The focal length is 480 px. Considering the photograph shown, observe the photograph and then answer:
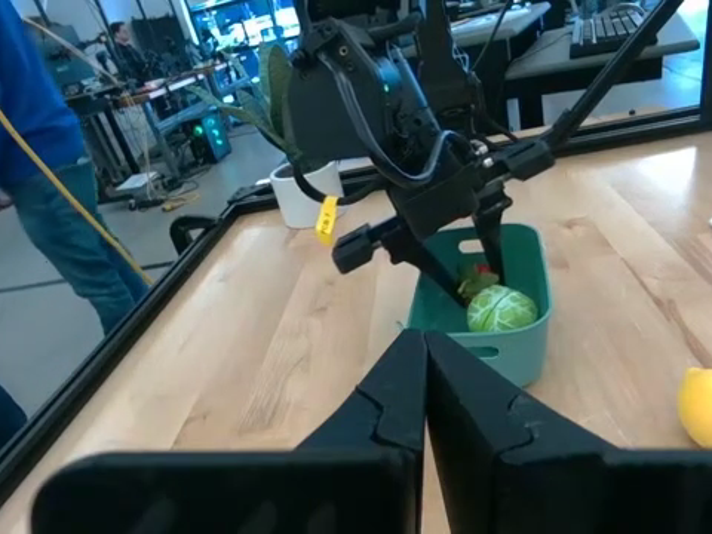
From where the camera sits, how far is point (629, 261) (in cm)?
42.0

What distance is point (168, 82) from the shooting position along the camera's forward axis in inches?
172.11

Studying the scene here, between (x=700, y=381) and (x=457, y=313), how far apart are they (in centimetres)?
18.5

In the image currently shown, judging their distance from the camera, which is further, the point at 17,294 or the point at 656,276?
the point at 17,294

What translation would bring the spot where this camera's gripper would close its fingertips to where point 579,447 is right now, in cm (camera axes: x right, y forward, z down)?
(1.0, -5.3, 0.1)

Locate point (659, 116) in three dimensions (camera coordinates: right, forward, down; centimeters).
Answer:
(45.3, 68.7, -22.5)

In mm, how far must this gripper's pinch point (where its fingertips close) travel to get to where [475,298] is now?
263

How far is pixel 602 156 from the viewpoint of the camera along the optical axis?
653 mm

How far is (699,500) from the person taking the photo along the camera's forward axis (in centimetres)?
3.4

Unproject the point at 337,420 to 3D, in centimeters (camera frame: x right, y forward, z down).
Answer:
(-0.2, 6.6, 2.1)

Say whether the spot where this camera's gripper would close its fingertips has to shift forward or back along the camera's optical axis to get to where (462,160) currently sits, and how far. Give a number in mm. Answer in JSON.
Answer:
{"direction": "forward", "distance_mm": 196}

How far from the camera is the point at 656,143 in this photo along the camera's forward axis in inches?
25.50

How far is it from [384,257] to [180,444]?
28.4 cm

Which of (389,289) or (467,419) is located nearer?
(467,419)

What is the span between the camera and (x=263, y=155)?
181.61 inches

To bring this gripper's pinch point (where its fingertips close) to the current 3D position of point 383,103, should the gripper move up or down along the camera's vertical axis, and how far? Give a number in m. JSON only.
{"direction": "up", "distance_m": 0.112}

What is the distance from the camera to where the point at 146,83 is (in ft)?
14.195

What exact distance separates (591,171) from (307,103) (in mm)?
479

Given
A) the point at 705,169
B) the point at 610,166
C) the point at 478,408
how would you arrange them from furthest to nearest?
the point at 610,166 > the point at 705,169 > the point at 478,408

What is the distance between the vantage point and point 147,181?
13.791ft

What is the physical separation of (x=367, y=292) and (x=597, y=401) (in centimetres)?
24.4

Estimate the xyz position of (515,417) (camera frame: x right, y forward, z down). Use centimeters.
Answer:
(2.2, 6.5, 2.1)

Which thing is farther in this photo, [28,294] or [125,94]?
[125,94]

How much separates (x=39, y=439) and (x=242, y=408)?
0.164 m

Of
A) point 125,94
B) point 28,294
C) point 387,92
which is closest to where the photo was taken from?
point 387,92

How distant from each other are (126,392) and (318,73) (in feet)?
1.087

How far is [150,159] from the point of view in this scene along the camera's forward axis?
451.7 centimetres
